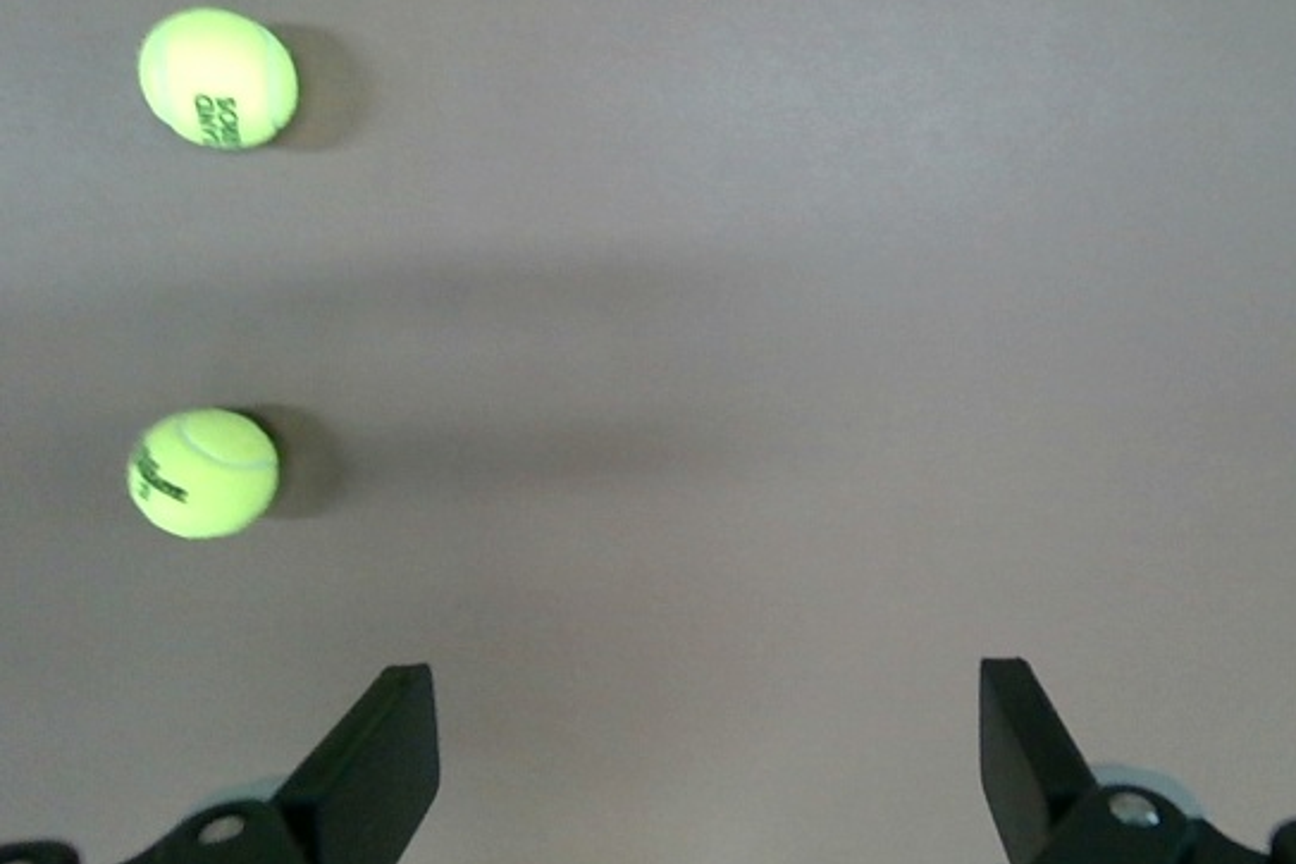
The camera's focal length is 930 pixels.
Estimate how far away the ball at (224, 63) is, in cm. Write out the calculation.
Real size ≈ 6.3 cm
Opposite edges: (188, 136), (247, 19)
Apparent size = √((247 - 188)² + (136 - 19)²) = 131 px
Distance = focal length × real size / apparent size = 930 × 6.3 / 131 = 44.7 cm
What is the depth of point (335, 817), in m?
0.115
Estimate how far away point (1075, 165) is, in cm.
52.5
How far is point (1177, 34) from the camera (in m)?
0.516
